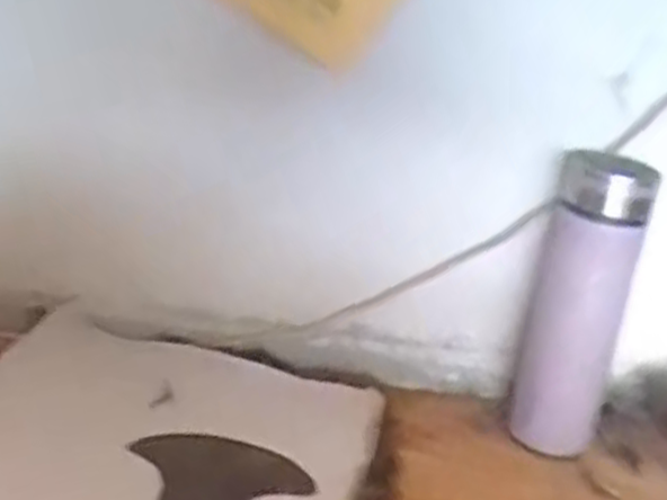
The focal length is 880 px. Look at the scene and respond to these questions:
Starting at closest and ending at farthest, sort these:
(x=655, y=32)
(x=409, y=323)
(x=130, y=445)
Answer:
(x=130, y=445) → (x=655, y=32) → (x=409, y=323)

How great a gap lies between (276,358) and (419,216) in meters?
0.168

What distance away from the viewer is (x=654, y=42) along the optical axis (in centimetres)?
65.1

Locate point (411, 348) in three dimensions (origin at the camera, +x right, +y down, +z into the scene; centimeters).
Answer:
(6.5, 8.2, 72.5)

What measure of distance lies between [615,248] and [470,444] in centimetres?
18.3

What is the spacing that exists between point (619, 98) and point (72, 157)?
40.9 cm

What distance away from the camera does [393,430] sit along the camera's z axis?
65.0 centimetres

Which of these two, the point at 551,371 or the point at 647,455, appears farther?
the point at 647,455

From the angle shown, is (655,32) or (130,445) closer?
(130,445)

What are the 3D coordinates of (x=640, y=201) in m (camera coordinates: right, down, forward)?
(0.215, -0.034, 0.610)

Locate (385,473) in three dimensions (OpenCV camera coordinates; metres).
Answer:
(0.036, 0.155, 0.608)

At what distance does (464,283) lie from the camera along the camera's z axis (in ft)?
2.294

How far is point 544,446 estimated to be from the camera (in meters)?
0.671

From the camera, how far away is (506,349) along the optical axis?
727mm

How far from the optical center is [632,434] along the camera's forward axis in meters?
0.723

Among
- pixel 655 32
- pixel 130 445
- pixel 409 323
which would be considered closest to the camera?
pixel 130 445

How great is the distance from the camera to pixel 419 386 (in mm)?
740

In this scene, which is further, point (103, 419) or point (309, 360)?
point (309, 360)

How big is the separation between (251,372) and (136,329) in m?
0.109

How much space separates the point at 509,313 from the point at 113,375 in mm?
316

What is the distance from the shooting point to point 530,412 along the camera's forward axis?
666mm

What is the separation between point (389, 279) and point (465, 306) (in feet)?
0.291

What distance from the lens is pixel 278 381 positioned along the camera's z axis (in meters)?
0.653
